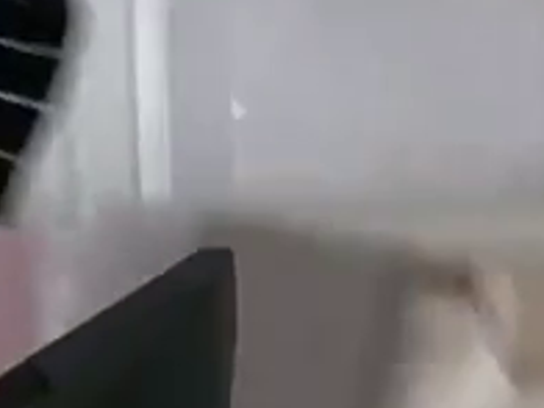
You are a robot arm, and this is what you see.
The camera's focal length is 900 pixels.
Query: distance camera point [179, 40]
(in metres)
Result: I'd estimate 0.384 m.
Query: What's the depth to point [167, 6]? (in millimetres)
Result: It's about 382 mm away.
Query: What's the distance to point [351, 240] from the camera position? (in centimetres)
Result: That's 23.1 cm.
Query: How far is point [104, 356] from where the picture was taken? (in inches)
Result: 3.1 in from the camera.
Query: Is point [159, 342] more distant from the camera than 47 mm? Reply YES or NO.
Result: YES.
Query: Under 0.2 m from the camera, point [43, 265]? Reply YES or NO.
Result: NO.
